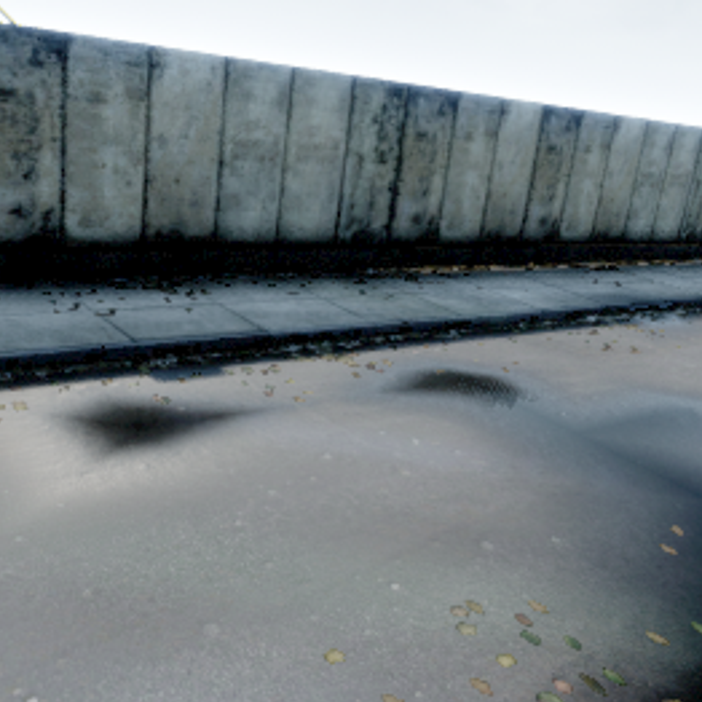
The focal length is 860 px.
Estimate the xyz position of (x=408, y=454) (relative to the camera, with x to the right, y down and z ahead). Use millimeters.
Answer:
(622, 1076, 8917)

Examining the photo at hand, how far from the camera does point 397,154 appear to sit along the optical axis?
15751 millimetres

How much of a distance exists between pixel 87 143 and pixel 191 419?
211 inches

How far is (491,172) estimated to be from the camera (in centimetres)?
1730

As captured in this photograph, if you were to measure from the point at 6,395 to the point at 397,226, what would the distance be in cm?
891

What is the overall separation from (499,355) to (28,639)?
860 cm

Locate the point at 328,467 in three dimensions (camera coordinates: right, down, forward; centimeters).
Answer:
(-20, 114, 838)

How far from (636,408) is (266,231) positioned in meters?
6.83

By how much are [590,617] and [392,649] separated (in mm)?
1669

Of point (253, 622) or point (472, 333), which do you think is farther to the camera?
point (472, 333)

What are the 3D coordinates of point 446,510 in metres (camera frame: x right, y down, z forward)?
(0.89, 1.46, 7.82)

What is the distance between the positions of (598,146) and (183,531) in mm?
15153

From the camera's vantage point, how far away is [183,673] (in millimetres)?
5351

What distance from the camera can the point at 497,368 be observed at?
39.7 feet

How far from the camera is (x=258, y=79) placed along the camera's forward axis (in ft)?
44.8

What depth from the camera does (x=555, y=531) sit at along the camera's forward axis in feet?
25.1

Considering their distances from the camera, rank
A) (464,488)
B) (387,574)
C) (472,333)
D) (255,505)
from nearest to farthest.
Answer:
(387,574) < (255,505) < (464,488) < (472,333)

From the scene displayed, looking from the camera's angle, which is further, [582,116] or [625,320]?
[582,116]

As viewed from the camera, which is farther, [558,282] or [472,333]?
[558,282]

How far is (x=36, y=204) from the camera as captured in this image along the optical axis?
484 inches

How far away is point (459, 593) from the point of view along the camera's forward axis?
6536 mm

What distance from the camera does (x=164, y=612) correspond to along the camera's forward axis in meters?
5.92

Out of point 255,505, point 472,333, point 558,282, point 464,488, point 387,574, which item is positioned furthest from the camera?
point 558,282
